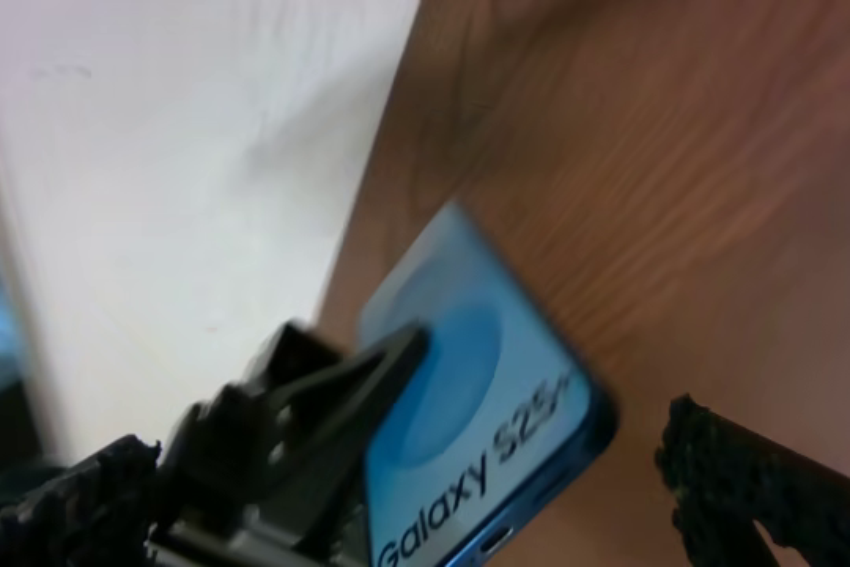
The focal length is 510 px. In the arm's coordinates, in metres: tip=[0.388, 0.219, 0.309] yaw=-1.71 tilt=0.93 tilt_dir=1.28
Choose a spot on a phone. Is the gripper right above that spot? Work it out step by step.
Phone: at (499, 424)
Spot straight below the gripper: (516, 407)
Offset right in the image ~ -0.003 m
Offset up in the image ~ -0.006 m
Image right, in the arm's axes = (cos(yaw), sin(yaw)) = (cos(-1.71), sin(-1.71)) = (-0.139, -0.990)
Image up, in the arm's axes = (-sin(yaw), cos(yaw)) = (0.990, -0.139)
Move = offset right * image right + offset up * image up = -0.003 * (-0.139, -0.990) + (-0.006) * (0.990, -0.139) = (-0.006, 0.004) m
New position = tip + move = (0.388, 0.219) + (-0.006, 0.004) = (0.382, 0.223) m
Length of the move = sqrt((-0.006)**2 + 0.004**2) = 0.007 m
Lined up (within 0.02 m)? 0.007 < 0.02, so yes
